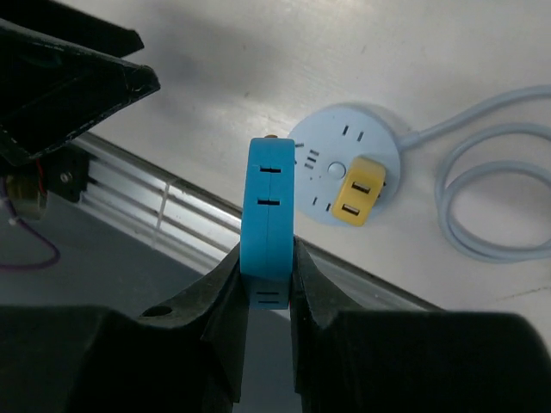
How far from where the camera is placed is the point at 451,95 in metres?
0.262

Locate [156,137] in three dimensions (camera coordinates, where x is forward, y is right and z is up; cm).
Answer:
(35.7, -13.3, 7.2)

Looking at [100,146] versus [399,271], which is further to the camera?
[100,146]

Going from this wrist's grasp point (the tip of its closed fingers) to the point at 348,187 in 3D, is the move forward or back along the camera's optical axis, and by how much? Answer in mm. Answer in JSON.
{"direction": "forward", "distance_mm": 87}

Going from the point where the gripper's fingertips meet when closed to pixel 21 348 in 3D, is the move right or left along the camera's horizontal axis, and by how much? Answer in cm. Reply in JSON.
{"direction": "left", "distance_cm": 1.9}

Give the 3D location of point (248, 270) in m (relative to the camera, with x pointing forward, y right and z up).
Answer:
(0.107, -0.011, -0.021)

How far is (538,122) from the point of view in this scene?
0.249m

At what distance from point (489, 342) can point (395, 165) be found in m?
0.245

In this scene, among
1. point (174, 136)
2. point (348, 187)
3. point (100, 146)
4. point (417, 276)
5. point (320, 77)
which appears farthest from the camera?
point (100, 146)

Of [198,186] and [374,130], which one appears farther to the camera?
[198,186]

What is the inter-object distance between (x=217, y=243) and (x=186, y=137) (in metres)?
0.119

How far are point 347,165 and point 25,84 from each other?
21.4 cm

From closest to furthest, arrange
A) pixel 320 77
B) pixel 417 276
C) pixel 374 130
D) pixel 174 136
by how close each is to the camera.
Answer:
1. pixel 374 130
2. pixel 320 77
3. pixel 417 276
4. pixel 174 136

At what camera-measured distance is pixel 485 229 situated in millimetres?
286

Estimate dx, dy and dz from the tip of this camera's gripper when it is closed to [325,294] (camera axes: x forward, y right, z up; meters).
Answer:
(-0.064, 0.016, -0.004)

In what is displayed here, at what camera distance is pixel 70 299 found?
497mm

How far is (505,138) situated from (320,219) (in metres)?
0.158

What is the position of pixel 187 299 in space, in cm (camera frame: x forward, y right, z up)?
(8.1, -2.3, -2.3)

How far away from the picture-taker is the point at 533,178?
263mm

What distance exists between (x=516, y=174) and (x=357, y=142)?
0.421 ft

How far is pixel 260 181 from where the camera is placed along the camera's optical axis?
0.373ft

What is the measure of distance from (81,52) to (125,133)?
20.6 cm

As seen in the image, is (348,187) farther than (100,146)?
No

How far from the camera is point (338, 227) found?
32.7 cm

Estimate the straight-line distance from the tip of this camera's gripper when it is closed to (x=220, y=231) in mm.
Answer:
230

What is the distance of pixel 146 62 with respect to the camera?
13.04 inches

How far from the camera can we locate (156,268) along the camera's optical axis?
41.8 centimetres
